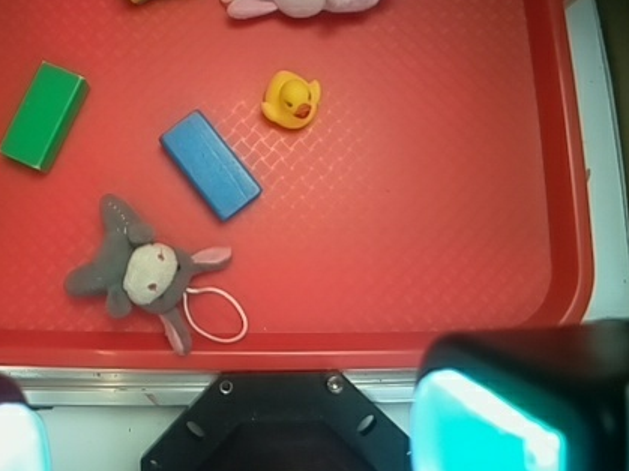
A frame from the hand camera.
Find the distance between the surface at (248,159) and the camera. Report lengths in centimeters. Estimated at 28.9 centimeters.
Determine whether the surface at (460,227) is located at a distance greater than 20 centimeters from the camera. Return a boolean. True
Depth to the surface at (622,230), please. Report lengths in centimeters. Close to 34.4 centimeters.
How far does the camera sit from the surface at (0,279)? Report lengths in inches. The depth is 10.2 inches.
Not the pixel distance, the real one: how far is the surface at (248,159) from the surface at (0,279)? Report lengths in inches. About 6.3 inches.
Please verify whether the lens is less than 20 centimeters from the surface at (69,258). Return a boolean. False
